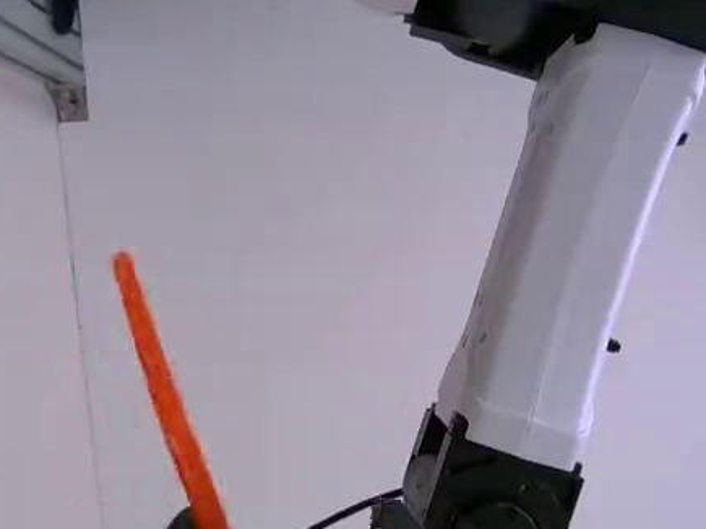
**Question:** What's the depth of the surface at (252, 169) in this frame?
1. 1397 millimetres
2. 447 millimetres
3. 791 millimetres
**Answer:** 3

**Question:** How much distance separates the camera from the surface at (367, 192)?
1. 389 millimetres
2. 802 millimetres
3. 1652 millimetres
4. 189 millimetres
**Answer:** 2

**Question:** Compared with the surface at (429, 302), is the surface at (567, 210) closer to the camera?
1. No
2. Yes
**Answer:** 2

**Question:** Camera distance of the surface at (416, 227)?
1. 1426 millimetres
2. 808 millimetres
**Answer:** 2

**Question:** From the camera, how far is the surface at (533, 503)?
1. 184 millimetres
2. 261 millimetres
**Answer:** 2

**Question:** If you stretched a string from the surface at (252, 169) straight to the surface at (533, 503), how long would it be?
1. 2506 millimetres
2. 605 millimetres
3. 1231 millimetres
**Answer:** 2

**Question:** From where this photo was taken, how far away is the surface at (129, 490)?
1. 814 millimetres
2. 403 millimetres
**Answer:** 1

